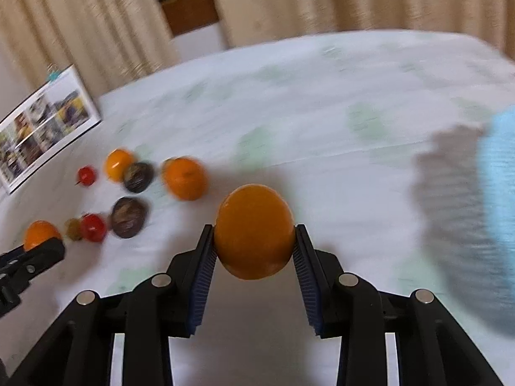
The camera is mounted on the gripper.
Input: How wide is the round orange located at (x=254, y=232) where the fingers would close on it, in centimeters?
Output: 3.5 cm
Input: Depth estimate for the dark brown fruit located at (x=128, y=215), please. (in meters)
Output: 0.212 m
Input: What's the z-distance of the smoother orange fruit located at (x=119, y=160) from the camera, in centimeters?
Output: 27.3 cm
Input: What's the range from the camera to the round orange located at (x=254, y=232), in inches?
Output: 4.0 in
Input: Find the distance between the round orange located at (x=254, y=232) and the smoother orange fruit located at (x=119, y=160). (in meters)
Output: 0.234 m
